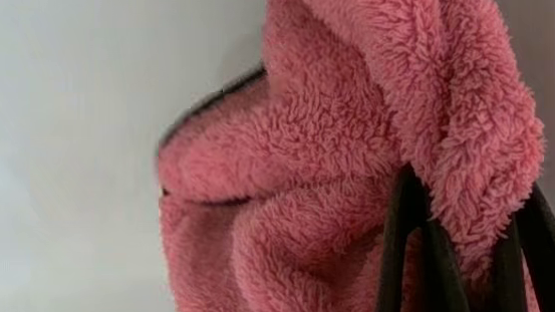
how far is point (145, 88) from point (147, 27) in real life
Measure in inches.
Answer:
Around 1.0 in.
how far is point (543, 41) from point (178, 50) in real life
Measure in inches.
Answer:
Around 5.6 in.
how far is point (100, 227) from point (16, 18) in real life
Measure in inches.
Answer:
Around 3.5 in.
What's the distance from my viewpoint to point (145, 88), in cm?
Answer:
Around 27.8 cm.
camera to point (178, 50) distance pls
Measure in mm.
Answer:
Around 271 mm.
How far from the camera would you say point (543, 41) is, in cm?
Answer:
Around 23.1 cm.
